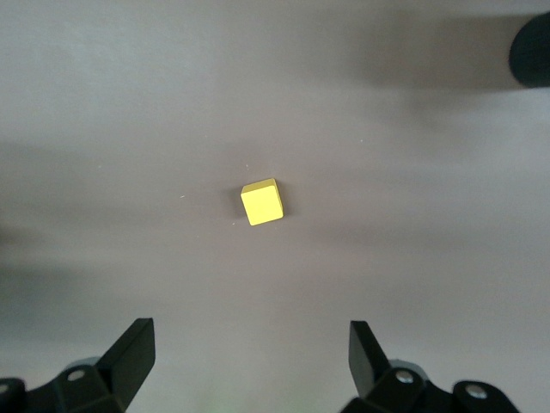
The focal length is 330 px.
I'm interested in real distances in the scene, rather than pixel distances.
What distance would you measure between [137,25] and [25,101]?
19.8 centimetres

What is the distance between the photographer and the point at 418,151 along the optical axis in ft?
1.63

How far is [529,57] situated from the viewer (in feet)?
1.37

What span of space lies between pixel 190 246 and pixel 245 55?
0.994ft

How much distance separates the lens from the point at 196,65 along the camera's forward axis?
0.46 metres

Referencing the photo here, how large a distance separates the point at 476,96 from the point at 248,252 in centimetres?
41.3

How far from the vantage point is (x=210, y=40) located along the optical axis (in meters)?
0.45

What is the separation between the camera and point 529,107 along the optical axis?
479 millimetres

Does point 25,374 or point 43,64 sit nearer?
point 43,64

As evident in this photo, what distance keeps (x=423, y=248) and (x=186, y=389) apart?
0.51 metres

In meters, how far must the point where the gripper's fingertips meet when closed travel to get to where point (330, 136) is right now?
0.38

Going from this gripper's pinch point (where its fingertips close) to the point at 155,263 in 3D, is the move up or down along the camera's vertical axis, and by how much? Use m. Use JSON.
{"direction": "down", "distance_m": 0.033}

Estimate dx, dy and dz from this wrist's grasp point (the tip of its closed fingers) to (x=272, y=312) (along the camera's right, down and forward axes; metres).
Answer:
(0.003, 0.125, 0.421)

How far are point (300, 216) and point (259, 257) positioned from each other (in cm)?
9.7

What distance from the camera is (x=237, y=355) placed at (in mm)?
613

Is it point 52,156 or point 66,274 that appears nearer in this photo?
point 52,156

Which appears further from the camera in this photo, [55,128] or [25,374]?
[25,374]

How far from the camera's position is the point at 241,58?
0.46 m

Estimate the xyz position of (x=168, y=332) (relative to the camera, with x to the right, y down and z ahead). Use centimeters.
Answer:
(-19.5, 22.5, 59.7)

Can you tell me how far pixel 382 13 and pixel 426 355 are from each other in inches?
22.87

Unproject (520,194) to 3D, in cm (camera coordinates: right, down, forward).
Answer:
(38.4, -2.0, 52.0)

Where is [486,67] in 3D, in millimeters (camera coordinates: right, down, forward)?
(294, -197, 462)

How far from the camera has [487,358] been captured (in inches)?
24.38

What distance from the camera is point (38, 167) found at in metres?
0.50

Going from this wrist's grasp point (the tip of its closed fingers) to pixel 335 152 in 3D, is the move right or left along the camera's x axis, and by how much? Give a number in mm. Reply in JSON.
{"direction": "right", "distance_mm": 98}

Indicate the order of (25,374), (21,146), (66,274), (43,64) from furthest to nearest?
(25,374) > (66,274) > (21,146) > (43,64)

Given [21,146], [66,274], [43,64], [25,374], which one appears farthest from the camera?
[25,374]
